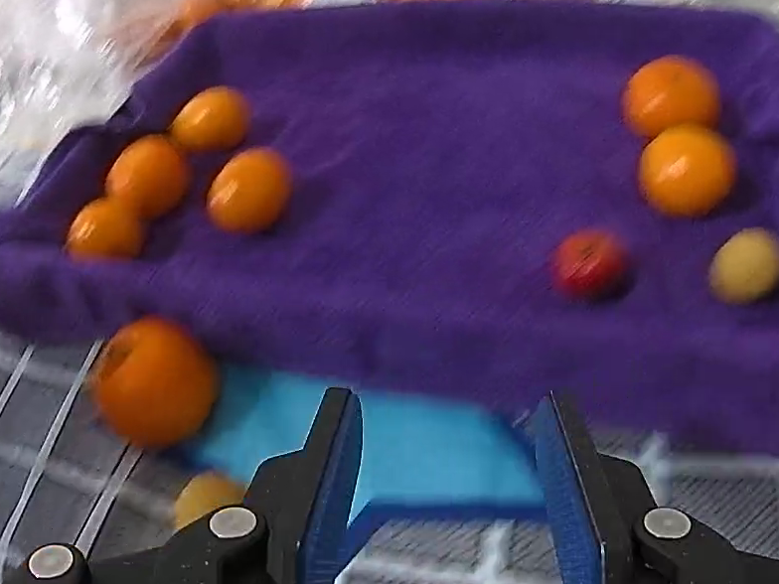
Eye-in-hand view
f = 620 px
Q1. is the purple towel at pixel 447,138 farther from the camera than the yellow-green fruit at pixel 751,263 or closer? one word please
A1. Farther.

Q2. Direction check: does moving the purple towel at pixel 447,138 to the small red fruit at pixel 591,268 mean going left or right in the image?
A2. Right.

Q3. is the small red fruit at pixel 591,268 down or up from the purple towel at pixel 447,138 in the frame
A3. Down.

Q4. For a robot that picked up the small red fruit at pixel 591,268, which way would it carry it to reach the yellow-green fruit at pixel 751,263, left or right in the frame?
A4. Right.

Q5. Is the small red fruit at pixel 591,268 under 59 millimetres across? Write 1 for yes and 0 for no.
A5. 1

